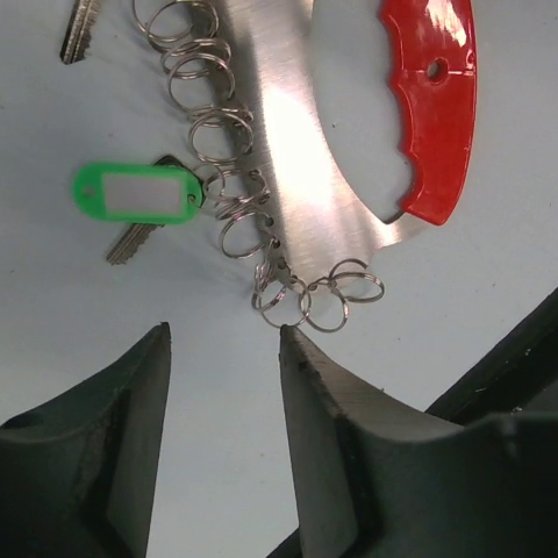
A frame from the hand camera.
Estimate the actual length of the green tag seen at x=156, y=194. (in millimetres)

49 millimetres

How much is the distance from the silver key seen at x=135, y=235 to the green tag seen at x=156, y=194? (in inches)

0.8 inches

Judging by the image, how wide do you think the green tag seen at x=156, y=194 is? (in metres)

0.022 metres

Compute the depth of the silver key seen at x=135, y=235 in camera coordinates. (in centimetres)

18.4 centimetres

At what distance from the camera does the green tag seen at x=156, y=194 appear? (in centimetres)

17.5 centimetres

